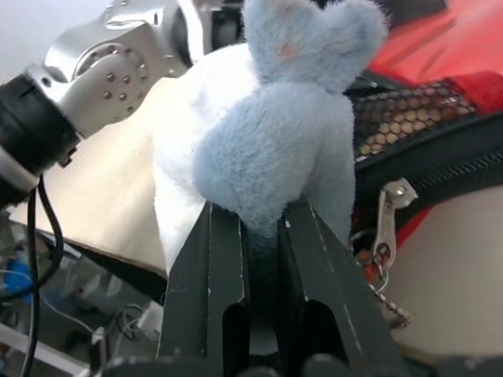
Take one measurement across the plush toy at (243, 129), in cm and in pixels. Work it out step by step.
Actual size ~ 5.0 cm
Opposite edges: (164, 115), (351, 150)
Size in the image = sqrt((351 - 164)**2 + (150 - 115)**2) = 190 px
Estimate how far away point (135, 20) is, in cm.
21.8
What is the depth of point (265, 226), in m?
0.07
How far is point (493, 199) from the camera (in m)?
0.13
